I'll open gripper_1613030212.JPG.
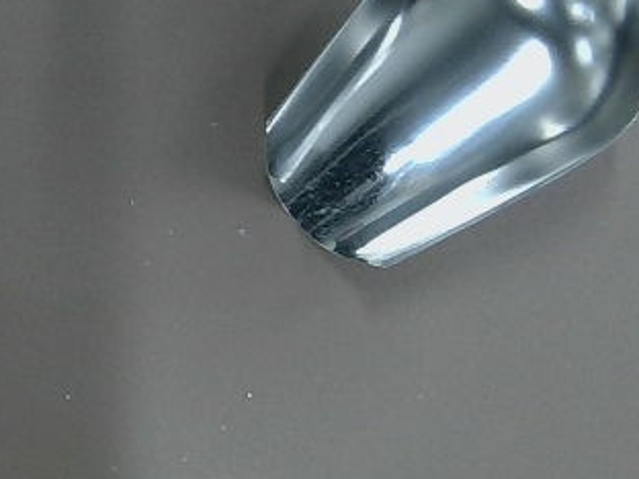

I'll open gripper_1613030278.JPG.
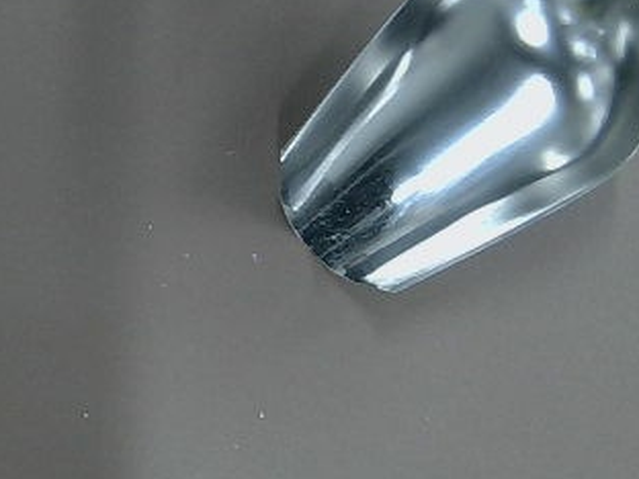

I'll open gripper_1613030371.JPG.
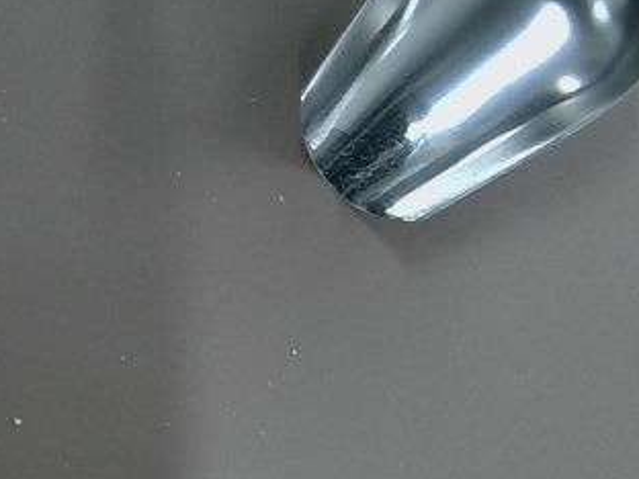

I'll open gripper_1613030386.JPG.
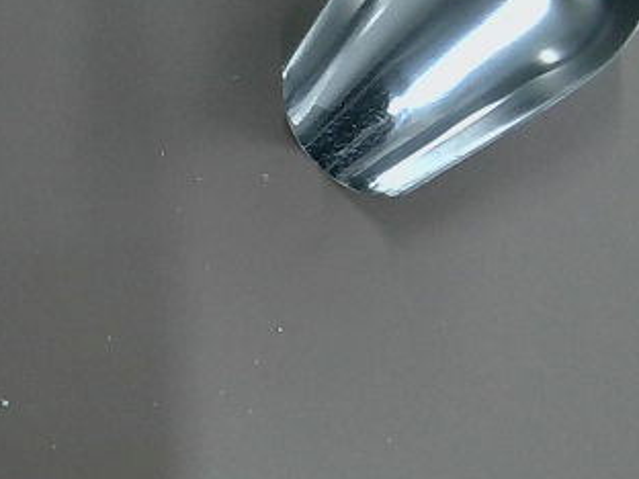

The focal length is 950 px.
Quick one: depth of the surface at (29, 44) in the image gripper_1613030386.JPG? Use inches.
15.4in
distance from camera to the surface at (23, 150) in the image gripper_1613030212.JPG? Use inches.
14.2in
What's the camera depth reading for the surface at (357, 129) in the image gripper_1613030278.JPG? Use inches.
14.6in
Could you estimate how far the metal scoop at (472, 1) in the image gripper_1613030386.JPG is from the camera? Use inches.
14.9in
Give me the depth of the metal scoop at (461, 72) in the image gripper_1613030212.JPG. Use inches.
14.0in
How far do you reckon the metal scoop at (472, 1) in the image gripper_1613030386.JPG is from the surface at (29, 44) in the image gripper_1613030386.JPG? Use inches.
7.2in
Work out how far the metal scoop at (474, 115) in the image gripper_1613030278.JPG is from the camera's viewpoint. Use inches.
14.7in
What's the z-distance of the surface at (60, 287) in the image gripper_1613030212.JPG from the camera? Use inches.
14.2in
